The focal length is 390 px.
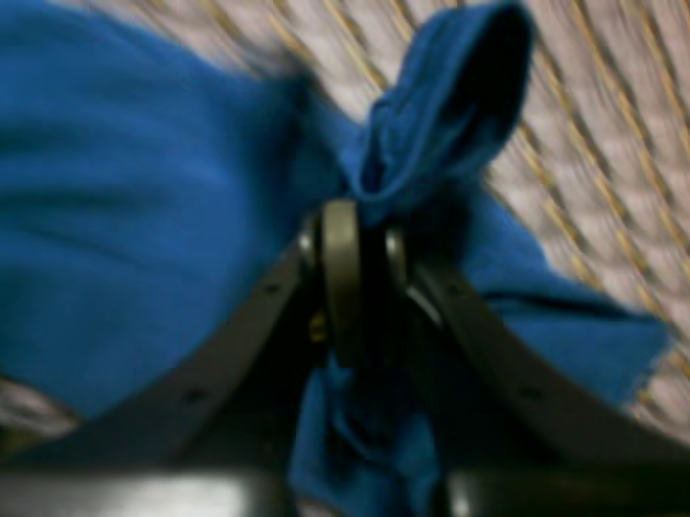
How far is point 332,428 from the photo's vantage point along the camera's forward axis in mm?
167

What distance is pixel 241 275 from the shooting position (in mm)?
164

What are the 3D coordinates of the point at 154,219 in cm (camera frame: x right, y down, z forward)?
(-8.0, -1.7, 17.1)

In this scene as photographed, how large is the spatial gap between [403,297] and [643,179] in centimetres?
17.1

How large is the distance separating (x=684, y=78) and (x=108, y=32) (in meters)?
0.277

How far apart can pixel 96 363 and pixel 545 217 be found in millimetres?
216

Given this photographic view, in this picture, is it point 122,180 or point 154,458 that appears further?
point 122,180

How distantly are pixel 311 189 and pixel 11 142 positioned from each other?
123mm

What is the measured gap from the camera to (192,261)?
0.554 feet

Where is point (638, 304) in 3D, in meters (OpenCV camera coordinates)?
(0.144, 0.023, 0.185)

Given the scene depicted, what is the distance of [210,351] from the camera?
0.226 ft

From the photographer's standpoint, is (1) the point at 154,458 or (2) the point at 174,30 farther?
(2) the point at 174,30

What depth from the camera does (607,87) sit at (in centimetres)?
18.7

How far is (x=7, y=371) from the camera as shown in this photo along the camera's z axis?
175 millimetres

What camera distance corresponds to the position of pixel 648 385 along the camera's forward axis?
0.183 metres

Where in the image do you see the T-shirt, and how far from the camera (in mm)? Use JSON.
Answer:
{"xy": [85, 179], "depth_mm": 166}

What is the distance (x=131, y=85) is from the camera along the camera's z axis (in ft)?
0.597
